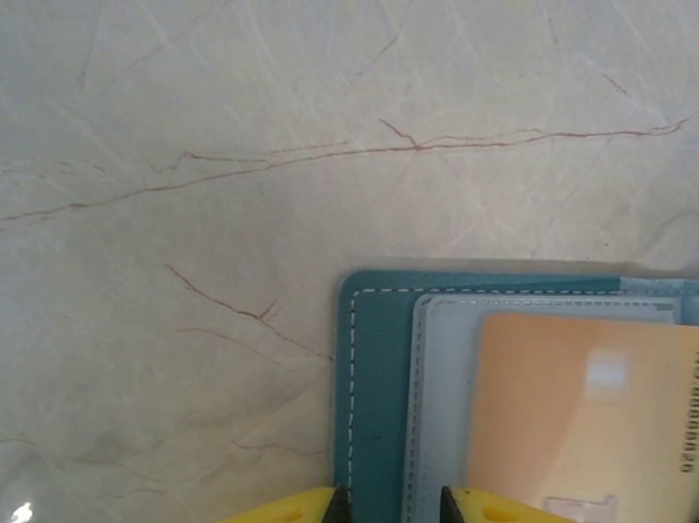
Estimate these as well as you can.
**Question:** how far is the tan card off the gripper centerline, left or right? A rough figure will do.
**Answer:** Right: 4 cm.

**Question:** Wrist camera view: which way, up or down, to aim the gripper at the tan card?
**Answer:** Up.

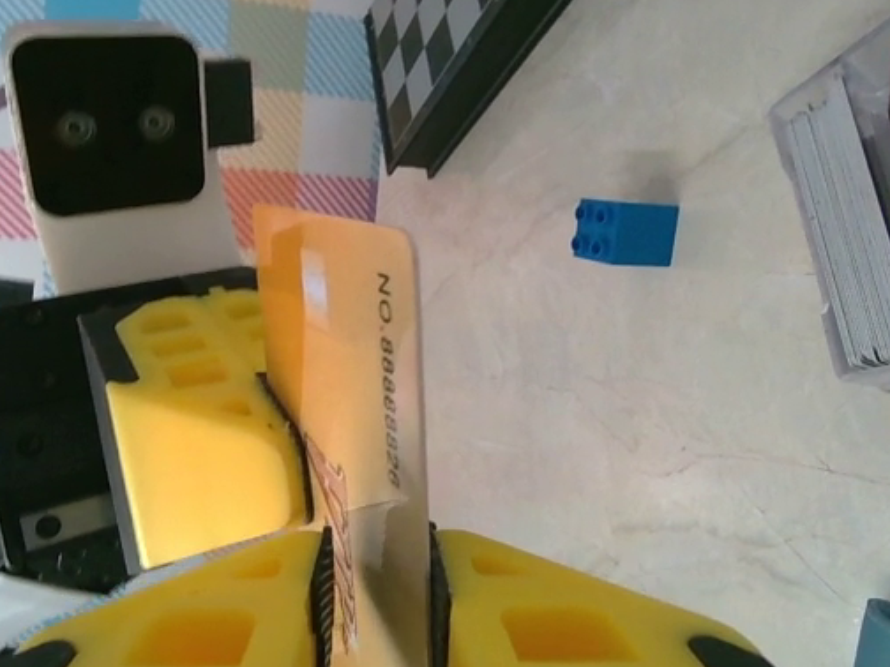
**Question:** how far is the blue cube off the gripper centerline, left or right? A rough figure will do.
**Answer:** Right: 12 cm.

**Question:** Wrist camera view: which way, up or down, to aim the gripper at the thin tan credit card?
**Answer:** Up.

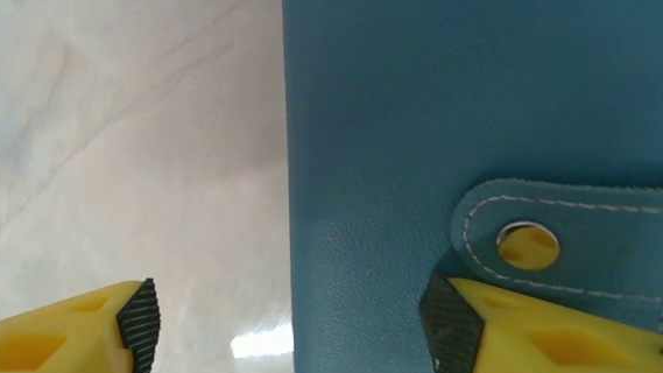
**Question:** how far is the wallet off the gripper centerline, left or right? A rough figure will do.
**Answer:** Right: 3 cm.

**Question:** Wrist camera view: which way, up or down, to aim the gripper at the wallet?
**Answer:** Up.

